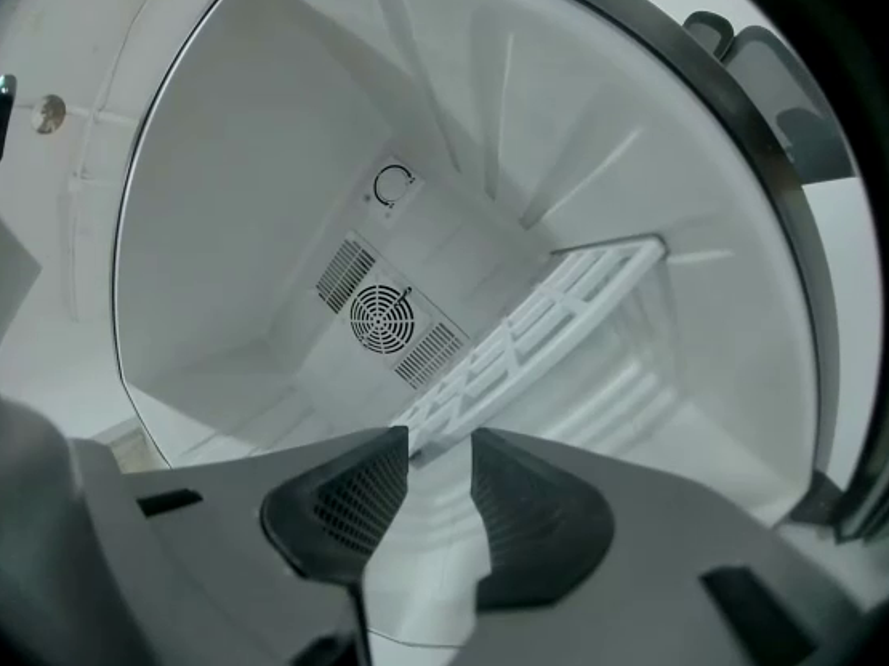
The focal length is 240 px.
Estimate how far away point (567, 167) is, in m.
0.078
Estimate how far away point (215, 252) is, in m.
0.175
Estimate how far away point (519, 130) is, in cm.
8.0
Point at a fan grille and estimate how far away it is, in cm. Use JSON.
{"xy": [383, 317], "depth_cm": 28.2}
